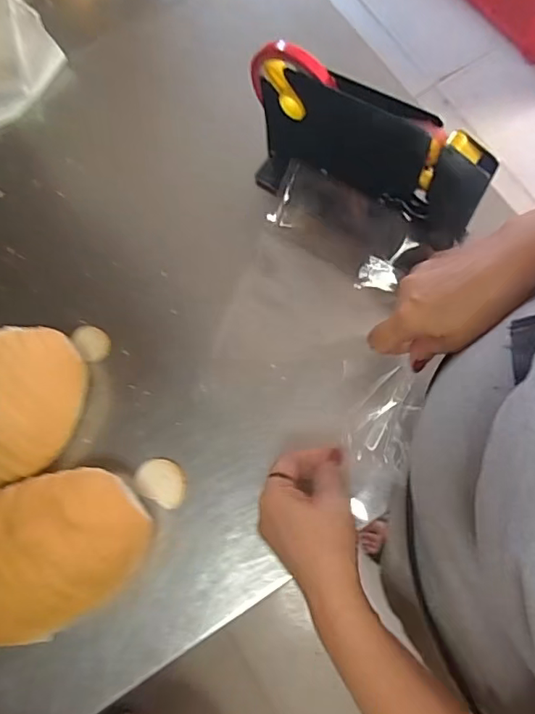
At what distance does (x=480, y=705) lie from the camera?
34.6 centimetres

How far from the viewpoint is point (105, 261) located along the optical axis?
54.9 centimetres

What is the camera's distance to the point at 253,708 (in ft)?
3.353

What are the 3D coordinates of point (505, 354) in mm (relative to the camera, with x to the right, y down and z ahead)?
(139, 0, 297)

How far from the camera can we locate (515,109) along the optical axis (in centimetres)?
136.0

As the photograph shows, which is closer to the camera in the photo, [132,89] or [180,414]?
[180,414]

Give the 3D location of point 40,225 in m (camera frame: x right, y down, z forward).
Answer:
(-0.235, -0.135, 0.565)

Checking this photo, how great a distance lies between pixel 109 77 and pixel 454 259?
46.4cm

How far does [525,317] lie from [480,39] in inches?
55.85

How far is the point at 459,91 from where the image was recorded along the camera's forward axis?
138.3 cm

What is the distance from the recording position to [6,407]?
1.453 ft

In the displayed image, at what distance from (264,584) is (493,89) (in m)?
1.427

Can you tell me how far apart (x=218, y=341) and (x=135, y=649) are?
0.918ft

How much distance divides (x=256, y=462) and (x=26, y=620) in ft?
0.707

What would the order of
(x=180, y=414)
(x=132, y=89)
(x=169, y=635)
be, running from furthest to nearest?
(x=132, y=89) > (x=180, y=414) > (x=169, y=635)

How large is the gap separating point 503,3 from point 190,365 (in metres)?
1.406

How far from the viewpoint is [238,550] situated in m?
0.458

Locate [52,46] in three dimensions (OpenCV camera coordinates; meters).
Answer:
(-0.235, -0.340, 0.603)

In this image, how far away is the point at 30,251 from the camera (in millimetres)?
557

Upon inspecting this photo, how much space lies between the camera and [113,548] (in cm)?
40.0

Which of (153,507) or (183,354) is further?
(183,354)

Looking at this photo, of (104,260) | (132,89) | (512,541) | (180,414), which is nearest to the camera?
(512,541)

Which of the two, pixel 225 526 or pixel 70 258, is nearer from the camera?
pixel 225 526
